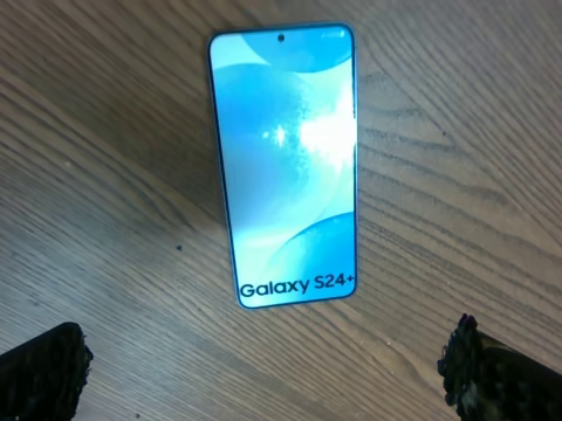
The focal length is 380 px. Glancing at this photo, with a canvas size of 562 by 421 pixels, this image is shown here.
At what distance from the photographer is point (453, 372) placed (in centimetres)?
9.8

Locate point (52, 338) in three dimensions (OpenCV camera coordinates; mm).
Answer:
(-50, 28, 81)

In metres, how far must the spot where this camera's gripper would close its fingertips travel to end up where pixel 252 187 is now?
0.125

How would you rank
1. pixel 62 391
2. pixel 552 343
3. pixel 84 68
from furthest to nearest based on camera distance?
1. pixel 552 343
2. pixel 84 68
3. pixel 62 391

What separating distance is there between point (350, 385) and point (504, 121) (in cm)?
20.3

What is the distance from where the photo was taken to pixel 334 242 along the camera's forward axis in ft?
0.743

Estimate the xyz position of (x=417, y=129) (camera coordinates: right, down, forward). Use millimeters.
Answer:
(79, -47, 221)

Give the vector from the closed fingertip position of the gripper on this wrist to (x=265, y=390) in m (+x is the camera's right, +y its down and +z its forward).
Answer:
(-0.008, 0.093, 0.171)

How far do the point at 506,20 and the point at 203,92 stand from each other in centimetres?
16.9

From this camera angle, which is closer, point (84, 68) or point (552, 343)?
point (84, 68)

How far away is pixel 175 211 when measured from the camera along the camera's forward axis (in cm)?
21.7

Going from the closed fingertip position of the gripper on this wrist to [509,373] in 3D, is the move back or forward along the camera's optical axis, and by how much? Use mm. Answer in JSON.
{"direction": "back", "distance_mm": 21}

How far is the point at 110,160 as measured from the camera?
20.4cm

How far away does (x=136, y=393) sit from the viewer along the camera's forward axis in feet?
0.834

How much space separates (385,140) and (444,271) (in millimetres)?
100

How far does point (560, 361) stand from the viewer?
29.4cm

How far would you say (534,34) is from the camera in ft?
0.698

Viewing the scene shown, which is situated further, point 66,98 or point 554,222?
point 554,222

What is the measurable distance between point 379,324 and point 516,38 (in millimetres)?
191

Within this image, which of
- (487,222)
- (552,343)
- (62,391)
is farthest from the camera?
(552,343)

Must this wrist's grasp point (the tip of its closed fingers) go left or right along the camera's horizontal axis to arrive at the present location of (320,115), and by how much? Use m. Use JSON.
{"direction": "right", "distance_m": 0.024}

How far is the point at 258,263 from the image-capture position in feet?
0.738

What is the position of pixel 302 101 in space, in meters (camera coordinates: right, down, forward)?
(0.011, -0.057, 0.198)

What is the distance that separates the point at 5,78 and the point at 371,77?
0.618 feet

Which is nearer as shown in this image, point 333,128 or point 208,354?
point 333,128

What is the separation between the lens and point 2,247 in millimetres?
211

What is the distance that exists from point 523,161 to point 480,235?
0.052 metres
